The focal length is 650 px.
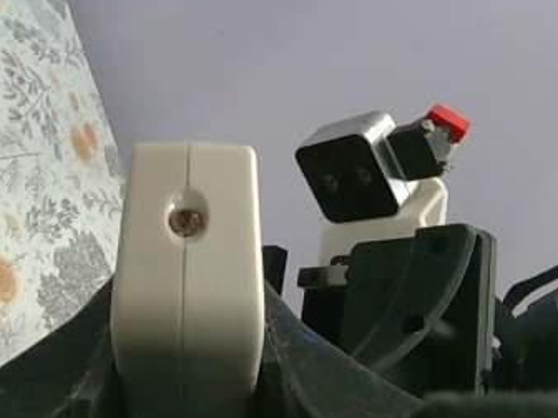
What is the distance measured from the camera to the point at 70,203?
0.551 metres

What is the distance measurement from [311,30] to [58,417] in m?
0.730

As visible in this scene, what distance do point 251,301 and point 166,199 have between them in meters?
0.019

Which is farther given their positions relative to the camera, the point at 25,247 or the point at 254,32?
the point at 254,32

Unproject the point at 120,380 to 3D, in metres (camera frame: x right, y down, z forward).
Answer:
(-0.022, 0.024, 0.090)

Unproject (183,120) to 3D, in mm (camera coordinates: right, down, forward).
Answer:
(-115, -106, 773)

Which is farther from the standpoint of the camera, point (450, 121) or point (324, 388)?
point (450, 121)

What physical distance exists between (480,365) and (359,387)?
0.475ft

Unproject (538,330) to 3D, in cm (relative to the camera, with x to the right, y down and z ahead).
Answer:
(10.5, 5.0, 28.0)

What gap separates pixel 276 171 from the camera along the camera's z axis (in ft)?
2.519

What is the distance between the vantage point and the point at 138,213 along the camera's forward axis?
0.295 feet

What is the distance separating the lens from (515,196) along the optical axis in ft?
2.443

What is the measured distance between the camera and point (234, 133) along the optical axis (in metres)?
0.770

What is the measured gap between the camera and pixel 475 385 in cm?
21.4

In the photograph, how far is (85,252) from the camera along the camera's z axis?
1.790 feet

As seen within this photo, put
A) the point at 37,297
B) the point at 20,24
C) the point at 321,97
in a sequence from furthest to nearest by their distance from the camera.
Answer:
the point at 321,97 > the point at 20,24 > the point at 37,297

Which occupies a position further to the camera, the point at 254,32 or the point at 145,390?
the point at 254,32

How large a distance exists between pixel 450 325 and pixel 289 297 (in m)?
0.539

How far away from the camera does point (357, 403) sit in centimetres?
7.7

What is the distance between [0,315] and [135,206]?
1.120ft

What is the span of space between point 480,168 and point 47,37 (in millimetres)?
484

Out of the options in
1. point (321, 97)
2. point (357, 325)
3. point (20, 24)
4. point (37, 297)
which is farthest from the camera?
point (321, 97)

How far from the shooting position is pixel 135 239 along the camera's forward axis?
8.8cm
